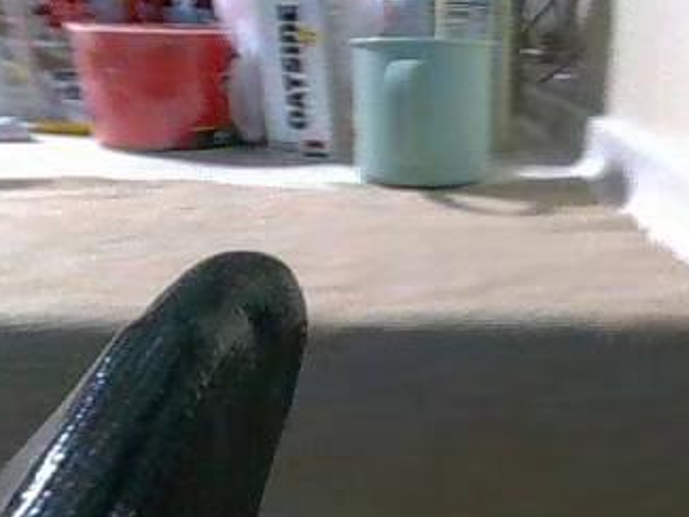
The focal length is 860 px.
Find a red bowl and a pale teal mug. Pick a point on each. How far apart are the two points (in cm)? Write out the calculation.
Red bowl: pixel (136, 109), depth ≈ 55.9 cm
Pale teal mug: pixel (422, 87), depth ≈ 44.2 cm
Gap in the image plane ≈ 19.2 cm
Depth gap = 55.9 - 44.2 = 11.7 cm
Distance = √(gap in the image plane² + depth gap²) = √(19.2² + 11.7²) = 22.5 cm
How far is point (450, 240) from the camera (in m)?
0.36
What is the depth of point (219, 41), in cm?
55.8
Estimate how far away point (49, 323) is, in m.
0.25
